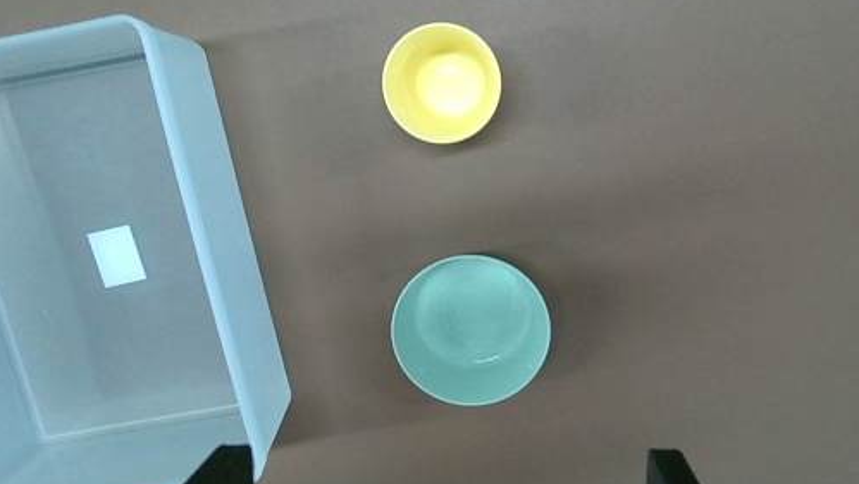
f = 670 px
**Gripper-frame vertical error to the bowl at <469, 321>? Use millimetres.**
Down: 64 mm.

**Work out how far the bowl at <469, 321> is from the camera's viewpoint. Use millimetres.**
547 mm.

